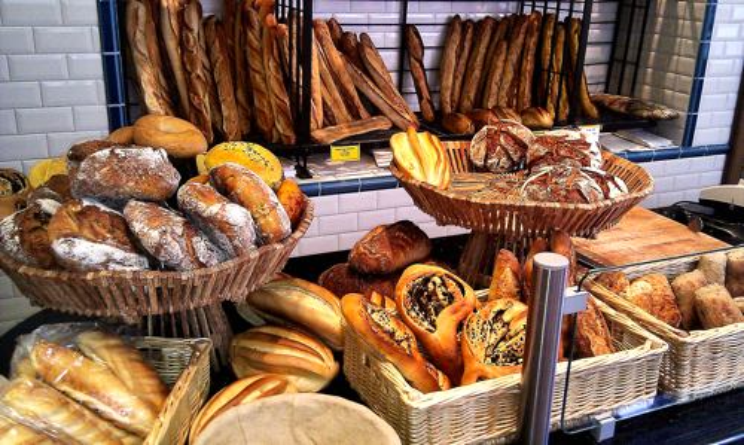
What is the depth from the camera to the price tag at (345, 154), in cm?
274.4
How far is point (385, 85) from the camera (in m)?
2.92
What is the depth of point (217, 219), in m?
1.07
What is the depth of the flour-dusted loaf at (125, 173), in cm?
110.7
